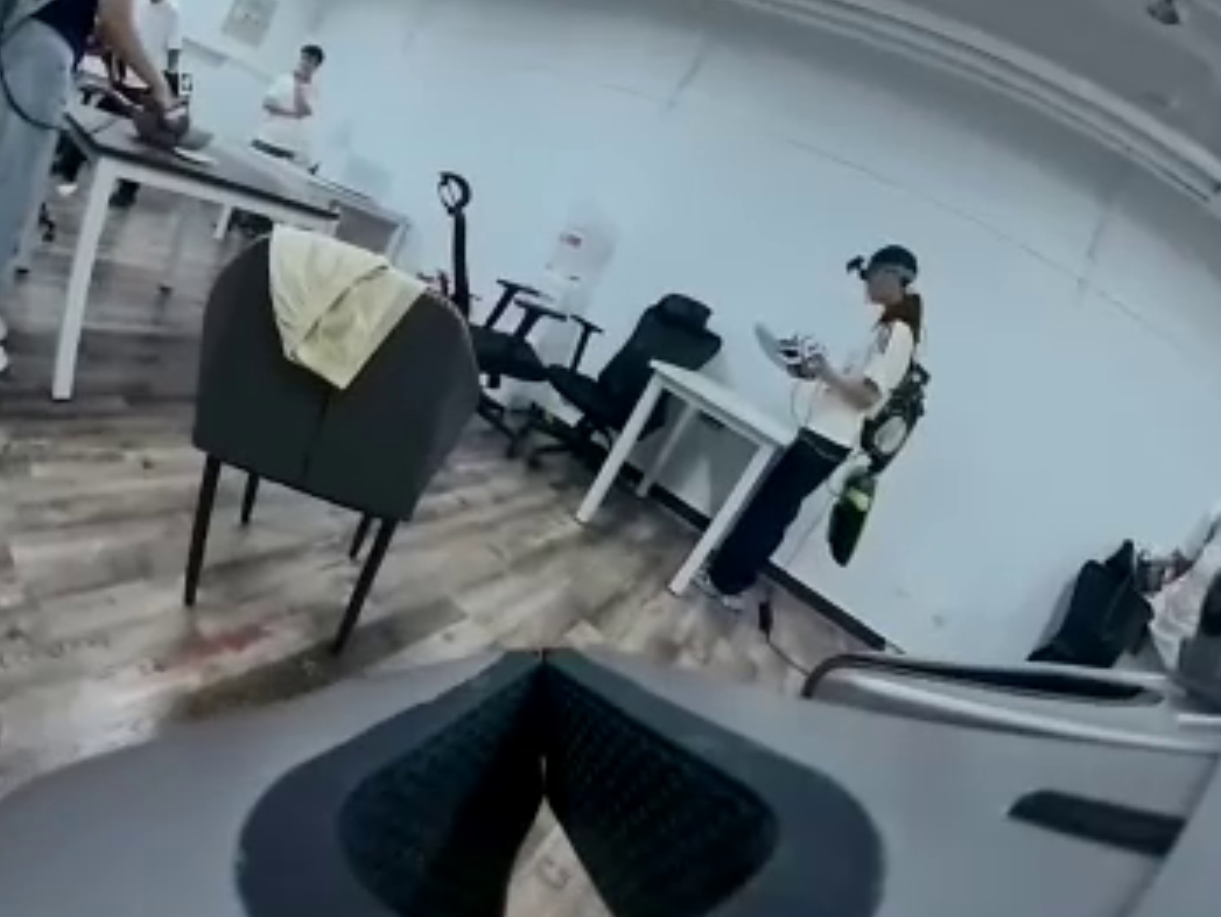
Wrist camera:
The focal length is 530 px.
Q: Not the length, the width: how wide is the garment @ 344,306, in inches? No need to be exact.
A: 7 inches
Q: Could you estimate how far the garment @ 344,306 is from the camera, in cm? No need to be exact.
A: 62 centimeters
